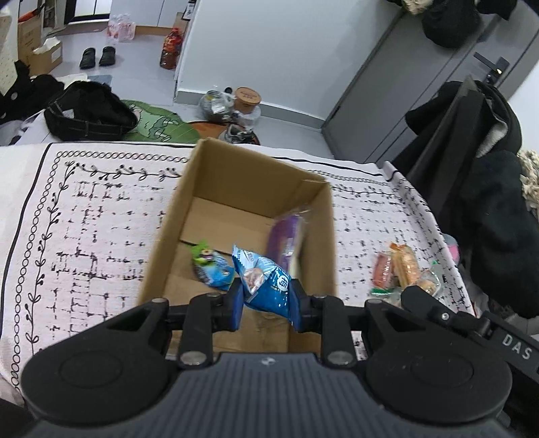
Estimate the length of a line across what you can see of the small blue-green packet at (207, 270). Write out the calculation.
Real size ≈ 3.5 cm
Edge pixels: (200, 280), (220, 254)
Apparent size = sqrt((220 - 200)^2 + (280 - 254)^2) = 33 px
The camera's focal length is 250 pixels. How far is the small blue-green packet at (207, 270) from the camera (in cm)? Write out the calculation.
Distance = focal length * real size / apparent size = 250 * 3.5 / 33 = 26.5 cm
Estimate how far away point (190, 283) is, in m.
0.25
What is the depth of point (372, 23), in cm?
89.4
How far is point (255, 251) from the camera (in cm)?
30.3
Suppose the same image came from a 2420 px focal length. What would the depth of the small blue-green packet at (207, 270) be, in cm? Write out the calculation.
Distance = focal length * real size / apparent size = 2420 * 3.5 / 33 = 256.7 cm
